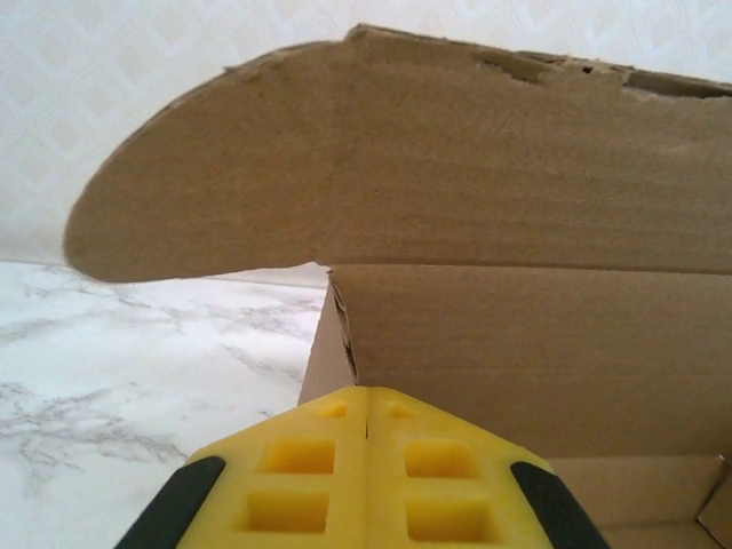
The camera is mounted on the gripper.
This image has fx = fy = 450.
farther of the surface at (622,114) and the surface at (236,42): The surface at (236,42).
distance from camera to the surface at (25,252): 451 millimetres.
lens-to-surface at (370,264) distance: 91 millimetres.
sensor-to-surface at (244,455) distance: 65 millimetres.
measured depth of the surface at (34,113): 401 millimetres.
the surface at (235,161) distance from viewpoint: 66 millimetres.
